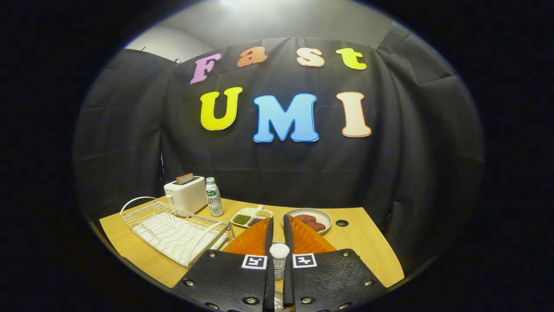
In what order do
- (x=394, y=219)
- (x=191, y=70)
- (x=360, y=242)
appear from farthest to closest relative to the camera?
(x=191, y=70), (x=394, y=219), (x=360, y=242)

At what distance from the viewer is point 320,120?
69.4cm

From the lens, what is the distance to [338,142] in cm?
69.1

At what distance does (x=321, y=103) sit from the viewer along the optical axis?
2.239 ft

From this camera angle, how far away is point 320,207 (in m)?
0.74

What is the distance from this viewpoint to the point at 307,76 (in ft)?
2.21

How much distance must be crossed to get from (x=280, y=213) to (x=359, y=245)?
0.39 meters

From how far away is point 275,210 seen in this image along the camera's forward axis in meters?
0.65

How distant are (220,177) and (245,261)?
83.1 cm

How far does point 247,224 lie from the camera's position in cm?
50.0

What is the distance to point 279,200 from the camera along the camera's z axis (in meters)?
0.78

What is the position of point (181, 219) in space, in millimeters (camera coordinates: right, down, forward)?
(-430, 288, 457)

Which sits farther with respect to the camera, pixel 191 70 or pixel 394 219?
pixel 191 70

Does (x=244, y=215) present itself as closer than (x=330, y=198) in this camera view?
Yes

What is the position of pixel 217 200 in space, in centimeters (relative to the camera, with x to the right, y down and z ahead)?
(-27.4, 19.4, 55.2)

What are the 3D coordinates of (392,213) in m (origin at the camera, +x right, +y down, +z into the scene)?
(0.653, 0.348, 0.576)

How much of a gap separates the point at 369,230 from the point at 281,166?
1.846ft

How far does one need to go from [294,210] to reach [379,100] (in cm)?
83.8

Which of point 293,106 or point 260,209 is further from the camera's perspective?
point 293,106

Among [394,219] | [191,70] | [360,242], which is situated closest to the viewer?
[360,242]

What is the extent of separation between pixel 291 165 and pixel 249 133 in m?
0.31

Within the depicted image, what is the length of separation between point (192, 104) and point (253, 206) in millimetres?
889

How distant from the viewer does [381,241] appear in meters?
0.32
